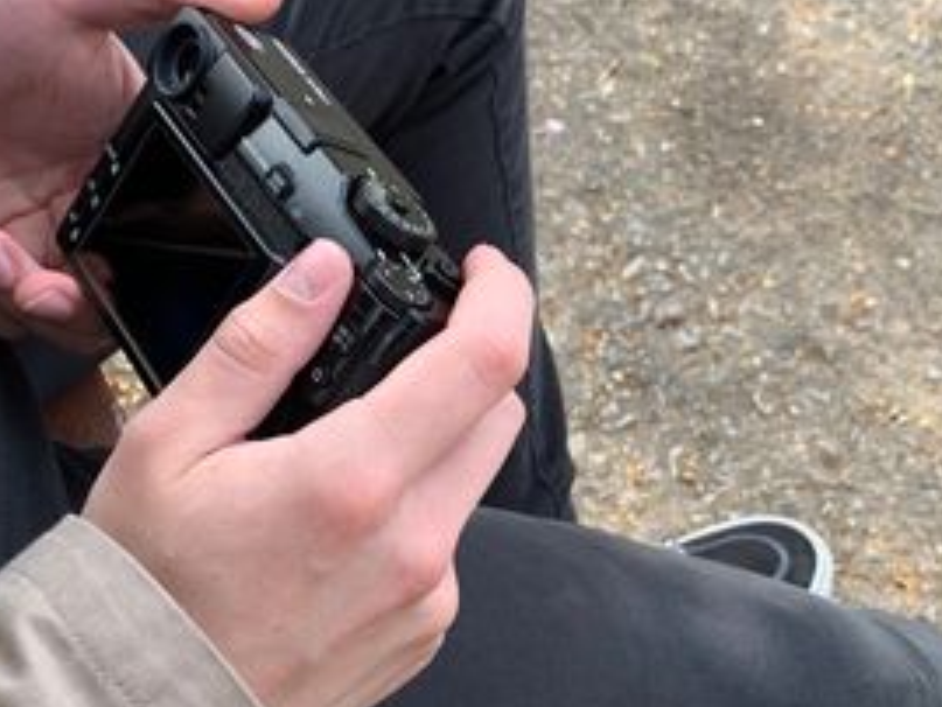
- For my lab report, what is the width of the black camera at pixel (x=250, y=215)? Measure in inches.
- 4.8 in
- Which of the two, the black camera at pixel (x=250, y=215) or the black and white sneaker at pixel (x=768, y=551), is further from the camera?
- the black and white sneaker
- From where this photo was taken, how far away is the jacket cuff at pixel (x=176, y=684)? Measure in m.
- 0.967 m
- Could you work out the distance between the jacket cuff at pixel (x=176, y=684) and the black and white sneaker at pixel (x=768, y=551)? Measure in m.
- 0.680 m
